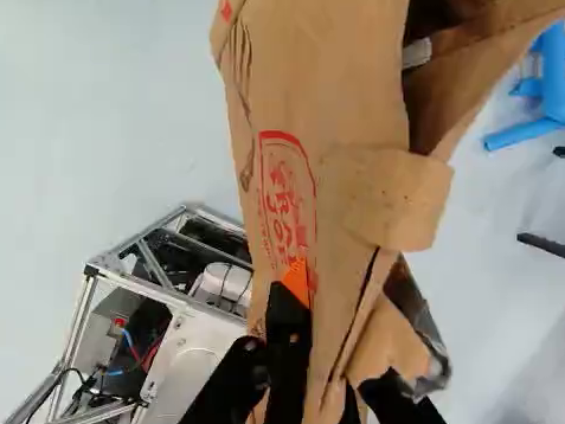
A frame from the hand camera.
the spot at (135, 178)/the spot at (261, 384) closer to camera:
the spot at (261, 384)
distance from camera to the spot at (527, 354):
1190 mm
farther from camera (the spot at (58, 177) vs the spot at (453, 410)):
the spot at (453, 410)
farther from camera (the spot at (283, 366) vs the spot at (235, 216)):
the spot at (235, 216)
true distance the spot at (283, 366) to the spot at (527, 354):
1712 mm
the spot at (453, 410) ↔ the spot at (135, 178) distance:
1805 mm
